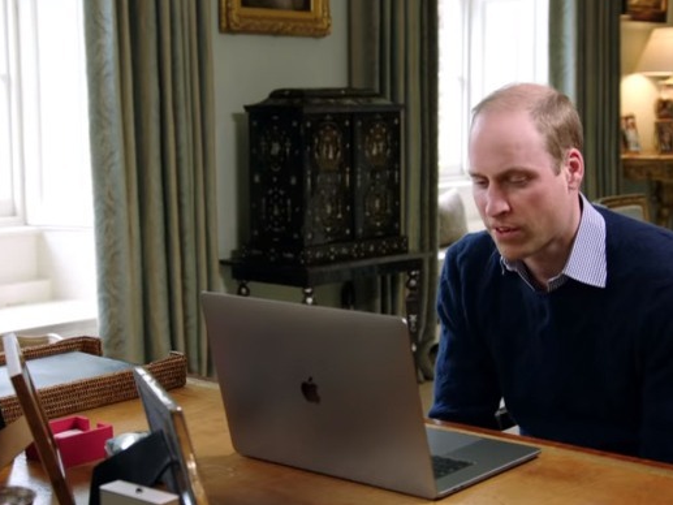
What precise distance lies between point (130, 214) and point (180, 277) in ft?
1.08

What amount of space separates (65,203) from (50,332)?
663 mm

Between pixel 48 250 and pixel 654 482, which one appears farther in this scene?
pixel 48 250

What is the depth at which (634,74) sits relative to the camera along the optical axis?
7.23 meters

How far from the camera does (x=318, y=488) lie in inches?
75.7

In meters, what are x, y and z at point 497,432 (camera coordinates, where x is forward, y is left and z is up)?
(2.24, -0.29, -0.33)

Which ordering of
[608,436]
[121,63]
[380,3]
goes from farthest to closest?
1. [380,3]
2. [121,63]
3. [608,436]

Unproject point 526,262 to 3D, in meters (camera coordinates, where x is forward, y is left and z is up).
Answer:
(2.36, -0.36, -0.02)

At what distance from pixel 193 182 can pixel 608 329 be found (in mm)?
2471

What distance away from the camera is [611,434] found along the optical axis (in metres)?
2.31

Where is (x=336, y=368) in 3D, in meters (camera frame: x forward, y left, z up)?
(1.86, 0.00, -0.18)

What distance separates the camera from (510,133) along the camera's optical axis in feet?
7.22

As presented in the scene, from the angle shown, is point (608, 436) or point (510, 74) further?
point (510, 74)

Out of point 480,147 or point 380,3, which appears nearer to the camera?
point 480,147

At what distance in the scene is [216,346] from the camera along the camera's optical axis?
2062 mm

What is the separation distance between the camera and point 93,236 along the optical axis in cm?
460

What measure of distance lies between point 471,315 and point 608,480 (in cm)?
63

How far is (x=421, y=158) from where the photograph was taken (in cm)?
552

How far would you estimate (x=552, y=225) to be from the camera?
7.39ft

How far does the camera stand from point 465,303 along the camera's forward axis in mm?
2495

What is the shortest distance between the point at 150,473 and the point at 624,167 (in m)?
5.63

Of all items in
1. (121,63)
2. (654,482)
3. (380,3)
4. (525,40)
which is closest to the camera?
(654,482)

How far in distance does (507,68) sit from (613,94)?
0.59 metres
